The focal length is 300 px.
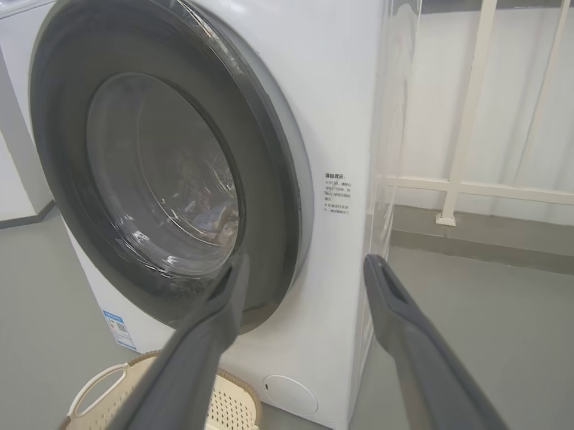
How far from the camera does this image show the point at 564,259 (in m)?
0.916

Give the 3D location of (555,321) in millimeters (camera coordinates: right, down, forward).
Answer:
(738, 290, 741)

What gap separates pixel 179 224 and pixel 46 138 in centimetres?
24.6

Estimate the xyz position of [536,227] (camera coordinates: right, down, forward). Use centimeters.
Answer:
(97.5, 4.9, 110.0)

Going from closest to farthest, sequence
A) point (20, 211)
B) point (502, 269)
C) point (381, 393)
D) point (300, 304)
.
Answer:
point (300, 304), point (381, 393), point (502, 269), point (20, 211)

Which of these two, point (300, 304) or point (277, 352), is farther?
point (277, 352)

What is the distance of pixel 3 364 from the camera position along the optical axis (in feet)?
2.346

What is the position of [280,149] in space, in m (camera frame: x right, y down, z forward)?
(-0.007, -0.063, 0.291)

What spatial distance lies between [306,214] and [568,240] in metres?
1.194

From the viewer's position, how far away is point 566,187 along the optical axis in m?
1.006

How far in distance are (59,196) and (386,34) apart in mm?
547

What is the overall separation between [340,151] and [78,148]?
0.431m

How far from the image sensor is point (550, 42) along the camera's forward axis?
2.987 ft

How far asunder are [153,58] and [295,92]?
162 mm

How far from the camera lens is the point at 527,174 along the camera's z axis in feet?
3.447

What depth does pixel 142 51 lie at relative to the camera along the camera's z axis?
33.7cm

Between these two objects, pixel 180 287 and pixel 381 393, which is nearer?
pixel 180 287

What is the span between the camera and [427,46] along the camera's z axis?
3.485 ft

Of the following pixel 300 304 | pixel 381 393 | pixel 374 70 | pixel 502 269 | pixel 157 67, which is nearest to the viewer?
pixel 374 70

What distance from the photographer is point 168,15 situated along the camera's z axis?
29.0 centimetres

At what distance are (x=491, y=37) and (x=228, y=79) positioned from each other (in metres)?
1.084

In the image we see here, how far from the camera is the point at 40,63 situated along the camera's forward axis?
0.410 meters
